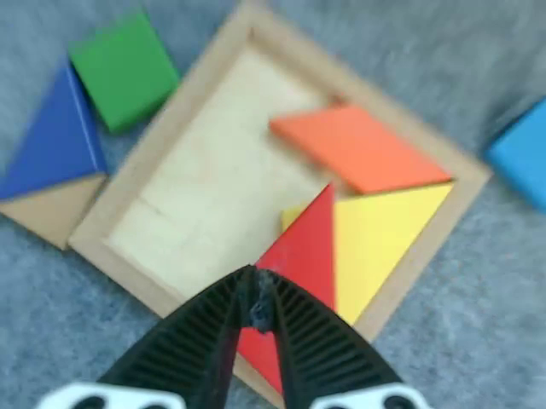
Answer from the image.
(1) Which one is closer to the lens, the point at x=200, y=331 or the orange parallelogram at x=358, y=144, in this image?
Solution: It looks like the point at x=200, y=331 is nearer.
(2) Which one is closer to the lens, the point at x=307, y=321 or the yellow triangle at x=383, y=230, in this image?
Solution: It looks like the point at x=307, y=321 is nearer.
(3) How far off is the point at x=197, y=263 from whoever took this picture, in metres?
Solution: Approximately 0.176 metres.
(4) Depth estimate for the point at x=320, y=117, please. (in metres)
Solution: Depth: 0.183 metres.
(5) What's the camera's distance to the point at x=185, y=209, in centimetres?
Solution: Depth: 18.1 centimetres.
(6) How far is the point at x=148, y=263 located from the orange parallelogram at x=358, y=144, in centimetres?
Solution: That's roughly 11.1 centimetres.
